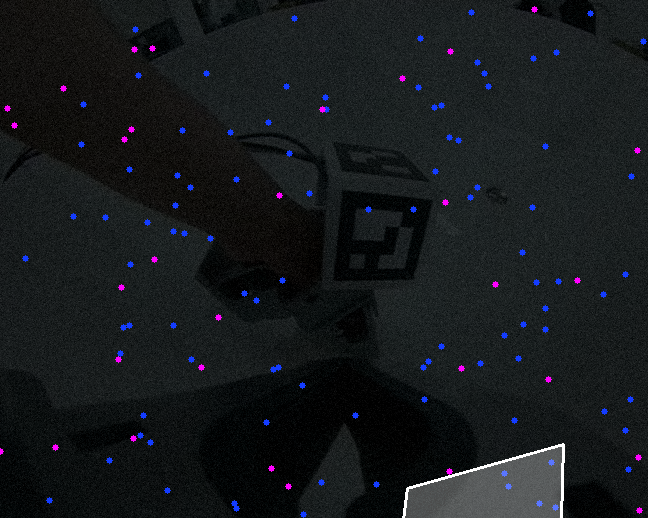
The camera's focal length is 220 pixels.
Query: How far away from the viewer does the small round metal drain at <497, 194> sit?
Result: I'd say 49.5 centimeters.
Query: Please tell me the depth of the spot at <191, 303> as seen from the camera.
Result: The spot at <191, 303> sits about 39.3 centimeters away.
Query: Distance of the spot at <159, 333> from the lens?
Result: That's 36.7 centimeters.
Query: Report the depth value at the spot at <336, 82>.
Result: 45.0 centimeters.
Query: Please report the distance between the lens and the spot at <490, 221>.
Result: That's 45.9 centimeters.
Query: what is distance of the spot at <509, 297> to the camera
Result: About 35.5 centimeters.
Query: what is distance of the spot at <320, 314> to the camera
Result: About 14.5 centimeters from the camera.
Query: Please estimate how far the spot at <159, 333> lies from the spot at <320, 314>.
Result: Straight line: 39.0 centimeters.
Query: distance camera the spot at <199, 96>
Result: Maybe 33.8 centimeters.
